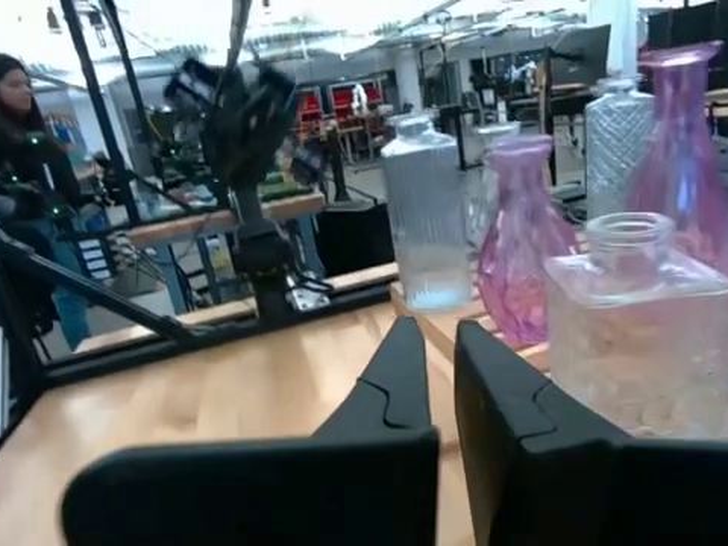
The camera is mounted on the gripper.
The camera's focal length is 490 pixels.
<question>How far apart are the person at pixel [6, 144] and the point at [235, 163] in real space, point to point?</question>
<answer>6.2 feet.</answer>
<question>Is the point at [281, 79] at a shallower depth than the point at [261, 284]? Answer yes or no.</question>
<answer>Yes.</answer>
<question>How far from the camera would you say the point at [135, 266] is?</question>
<answer>7.0 feet.</answer>
<question>How much further from the camera does the person at pixel [6, 144] appear to be than the point at [269, 234]?</question>
<answer>4.0 feet.</answer>
<question>which is deeper the point at [235, 163] or the point at [413, 34]</question>
<answer>The point at [413, 34].</answer>
<question>How much distance separates the camera from the point at [463, 55]?</question>
<answer>16.5 feet.</answer>
